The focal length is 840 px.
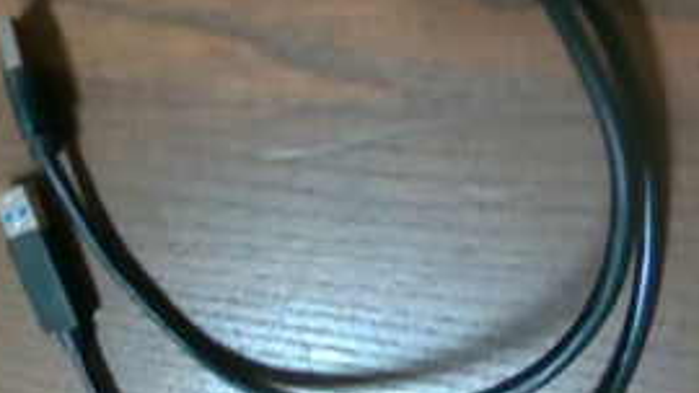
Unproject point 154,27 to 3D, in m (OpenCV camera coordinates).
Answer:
(-0.046, -0.040, 0.195)

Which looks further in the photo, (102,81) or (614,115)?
(102,81)

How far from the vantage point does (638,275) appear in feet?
0.58

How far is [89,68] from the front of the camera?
20.2 centimetres

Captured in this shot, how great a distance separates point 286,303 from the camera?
19.9 cm

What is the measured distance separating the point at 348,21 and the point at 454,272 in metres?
0.06

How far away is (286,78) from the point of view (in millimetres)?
190

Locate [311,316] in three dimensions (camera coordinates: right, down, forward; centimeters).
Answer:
(-0.9, 2.8, 19.8)

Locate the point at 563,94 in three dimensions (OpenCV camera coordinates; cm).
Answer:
(4.1, -2.0, 17.6)

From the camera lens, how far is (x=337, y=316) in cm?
19.6

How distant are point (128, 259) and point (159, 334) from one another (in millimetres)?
21

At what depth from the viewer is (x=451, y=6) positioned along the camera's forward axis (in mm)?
179

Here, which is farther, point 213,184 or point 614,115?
point 213,184

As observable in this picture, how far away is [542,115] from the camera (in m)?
0.18

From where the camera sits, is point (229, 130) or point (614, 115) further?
point (229, 130)

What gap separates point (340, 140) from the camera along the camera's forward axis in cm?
18.9

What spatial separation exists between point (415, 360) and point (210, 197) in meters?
0.06

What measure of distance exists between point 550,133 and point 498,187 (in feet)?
0.05

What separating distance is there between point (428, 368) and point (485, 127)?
0.179ft

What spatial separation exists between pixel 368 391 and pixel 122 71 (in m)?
0.10

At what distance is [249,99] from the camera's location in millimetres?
193
